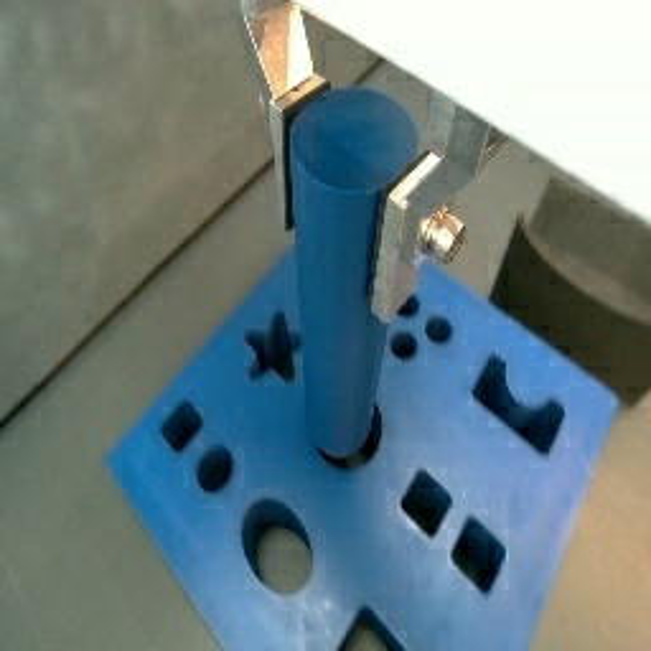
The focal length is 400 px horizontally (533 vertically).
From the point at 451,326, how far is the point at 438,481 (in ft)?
0.279

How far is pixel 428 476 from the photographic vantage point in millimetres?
234

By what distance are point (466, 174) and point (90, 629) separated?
0.963 feet

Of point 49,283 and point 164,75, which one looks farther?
point 164,75

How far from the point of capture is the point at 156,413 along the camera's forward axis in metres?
0.260

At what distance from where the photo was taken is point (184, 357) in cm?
33.9

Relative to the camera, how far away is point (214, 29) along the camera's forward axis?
404 millimetres

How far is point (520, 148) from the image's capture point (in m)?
0.433

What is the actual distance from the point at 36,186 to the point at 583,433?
1.386ft

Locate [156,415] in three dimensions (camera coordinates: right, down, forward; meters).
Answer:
(-0.105, 0.043, 0.259)

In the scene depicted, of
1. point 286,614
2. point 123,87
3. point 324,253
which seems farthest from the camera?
point 123,87

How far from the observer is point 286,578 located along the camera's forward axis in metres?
0.253

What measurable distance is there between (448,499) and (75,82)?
1.256 ft

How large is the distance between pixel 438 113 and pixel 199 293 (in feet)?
0.977

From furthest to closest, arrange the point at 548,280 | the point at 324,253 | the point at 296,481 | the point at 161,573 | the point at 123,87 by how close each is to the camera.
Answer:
1. the point at 123,87
2. the point at 548,280
3. the point at 161,573
4. the point at 296,481
5. the point at 324,253

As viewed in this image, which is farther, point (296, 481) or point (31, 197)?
point (31, 197)

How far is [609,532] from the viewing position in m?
0.258

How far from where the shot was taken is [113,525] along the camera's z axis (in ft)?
0.918

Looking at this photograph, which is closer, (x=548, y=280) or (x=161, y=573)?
(x=161, y=573)

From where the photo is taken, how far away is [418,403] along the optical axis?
0.829 ft

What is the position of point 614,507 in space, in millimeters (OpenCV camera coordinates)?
(199, 90, 265)

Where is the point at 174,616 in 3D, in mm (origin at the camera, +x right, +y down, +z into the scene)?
(-92, 138, 252)

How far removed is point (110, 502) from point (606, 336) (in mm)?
369
